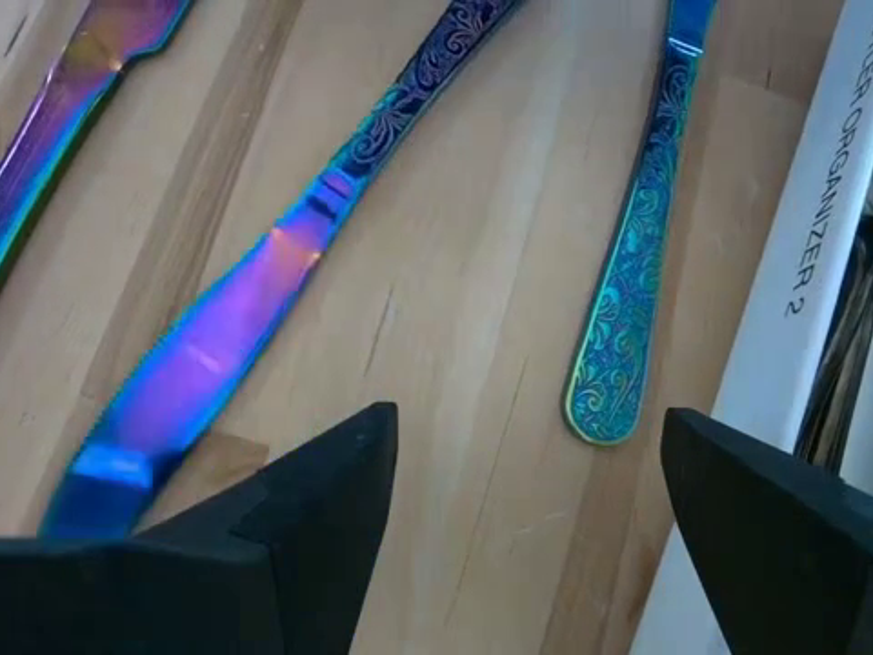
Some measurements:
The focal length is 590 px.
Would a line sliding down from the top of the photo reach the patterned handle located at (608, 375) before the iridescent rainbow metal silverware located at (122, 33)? no
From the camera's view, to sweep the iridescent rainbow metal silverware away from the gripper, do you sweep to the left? yes
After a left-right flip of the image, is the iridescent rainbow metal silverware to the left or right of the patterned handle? right
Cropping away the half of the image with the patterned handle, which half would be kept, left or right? left
